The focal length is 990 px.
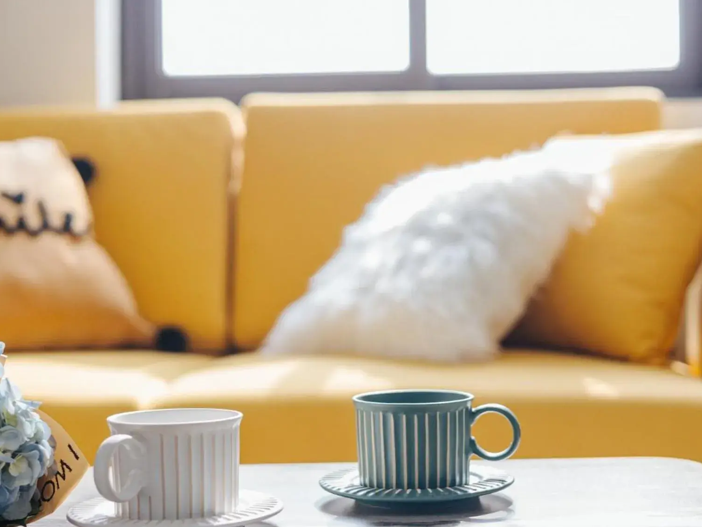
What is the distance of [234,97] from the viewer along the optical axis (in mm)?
2728

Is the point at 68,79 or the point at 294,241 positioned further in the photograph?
the point at 68,79

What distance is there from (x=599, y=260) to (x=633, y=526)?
3.44 feet

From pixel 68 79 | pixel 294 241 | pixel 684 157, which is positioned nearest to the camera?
pixel 684 157

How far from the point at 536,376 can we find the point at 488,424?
14 centimetres

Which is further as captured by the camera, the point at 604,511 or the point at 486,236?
the point at 486,236

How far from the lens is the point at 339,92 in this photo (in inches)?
107

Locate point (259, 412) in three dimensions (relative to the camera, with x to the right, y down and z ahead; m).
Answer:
(-0.13, 0.21, 1.41)

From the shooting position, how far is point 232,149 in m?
2.23

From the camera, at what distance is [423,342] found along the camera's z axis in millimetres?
1640

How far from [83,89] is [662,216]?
1520 millimetres

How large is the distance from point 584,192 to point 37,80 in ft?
4.89

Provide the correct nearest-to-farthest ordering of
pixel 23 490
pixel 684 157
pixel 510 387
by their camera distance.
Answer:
1. pixel 23 490
2. pixel 510 387
3. pixel 684 157

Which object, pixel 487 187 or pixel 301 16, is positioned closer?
pixel 487 187

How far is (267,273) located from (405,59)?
35.7 inches

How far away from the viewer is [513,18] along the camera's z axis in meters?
2.71

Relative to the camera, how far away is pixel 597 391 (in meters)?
1.41

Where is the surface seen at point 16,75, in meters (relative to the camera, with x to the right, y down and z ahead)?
(-0.86, -0.48, 2.55)

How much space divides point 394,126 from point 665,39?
97 centimetres

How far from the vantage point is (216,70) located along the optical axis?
9.08 ft

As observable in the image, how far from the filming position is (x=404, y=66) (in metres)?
2.70

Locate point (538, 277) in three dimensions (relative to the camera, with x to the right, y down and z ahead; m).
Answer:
(0.33, 0.02, 1.73)

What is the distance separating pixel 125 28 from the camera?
274 cm
